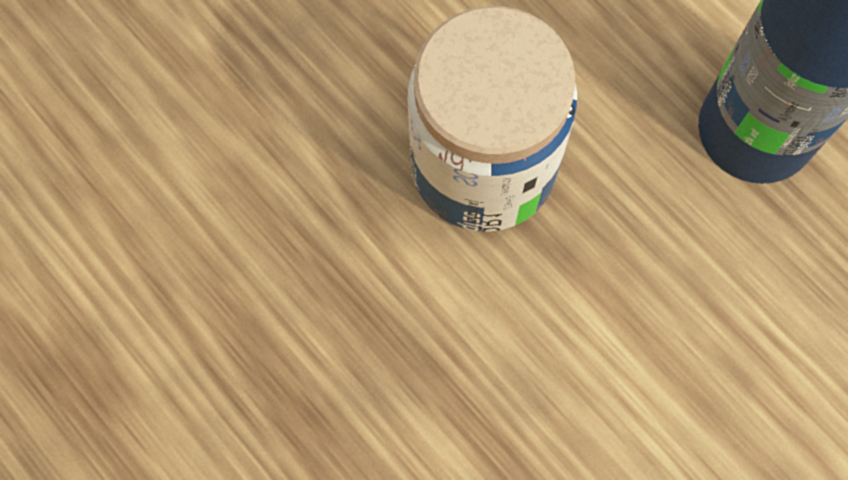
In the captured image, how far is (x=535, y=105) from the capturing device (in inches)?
18.29

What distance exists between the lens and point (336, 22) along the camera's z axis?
593 millimetres

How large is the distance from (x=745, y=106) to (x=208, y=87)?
10.46 inches

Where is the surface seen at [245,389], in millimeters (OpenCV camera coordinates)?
(-84, 71, 538)

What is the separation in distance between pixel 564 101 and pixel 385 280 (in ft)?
0.457

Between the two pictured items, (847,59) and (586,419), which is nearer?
(847,59)

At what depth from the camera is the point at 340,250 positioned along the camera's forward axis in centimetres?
55.7

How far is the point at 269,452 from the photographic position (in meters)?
0.530

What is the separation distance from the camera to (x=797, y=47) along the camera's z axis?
0.442 metres

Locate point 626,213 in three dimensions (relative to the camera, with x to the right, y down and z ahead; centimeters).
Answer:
(10.0, -1.3, 56.2)

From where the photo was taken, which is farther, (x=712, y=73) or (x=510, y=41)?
(x=712, y=73)

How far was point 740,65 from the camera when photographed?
496mm

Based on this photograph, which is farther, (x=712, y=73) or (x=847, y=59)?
(x=712, y=73)

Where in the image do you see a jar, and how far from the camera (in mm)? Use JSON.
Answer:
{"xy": [490, 116], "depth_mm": 463}

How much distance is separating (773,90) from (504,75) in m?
0.114

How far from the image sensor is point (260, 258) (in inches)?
21.91

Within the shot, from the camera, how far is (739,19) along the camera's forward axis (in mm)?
591

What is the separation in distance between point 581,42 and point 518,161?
0.457 feet
